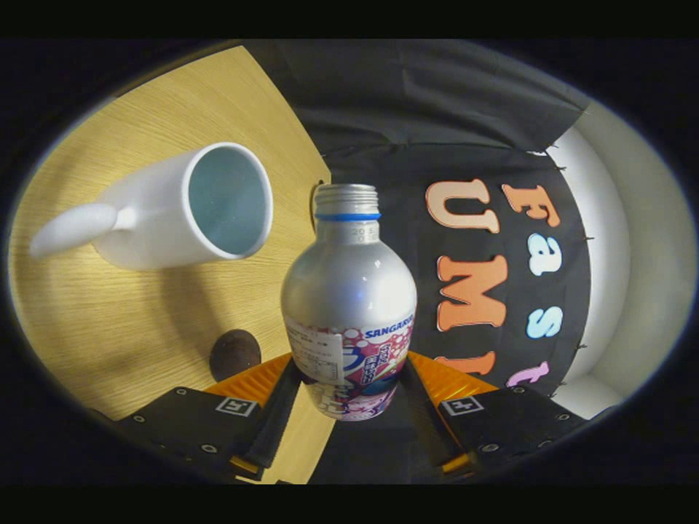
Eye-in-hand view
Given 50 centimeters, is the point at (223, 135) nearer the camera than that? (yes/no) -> yes
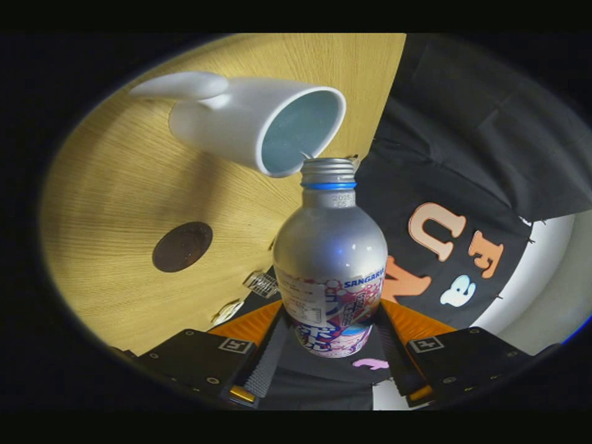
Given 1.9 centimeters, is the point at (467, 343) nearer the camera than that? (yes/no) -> no
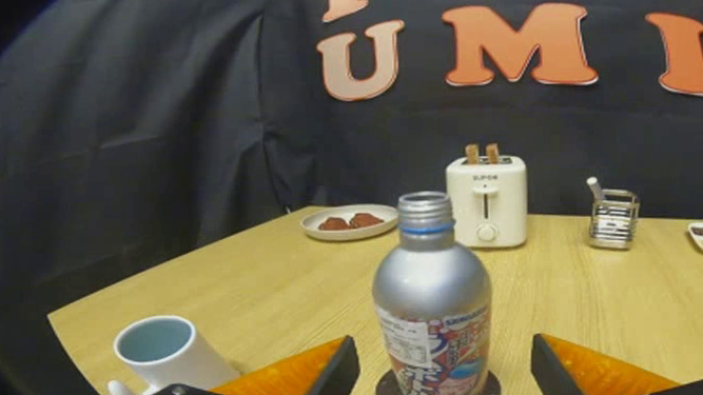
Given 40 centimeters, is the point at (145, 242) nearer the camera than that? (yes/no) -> no
